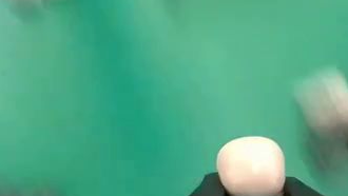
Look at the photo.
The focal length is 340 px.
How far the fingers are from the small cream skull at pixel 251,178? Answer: About 0.8 in straight-line.
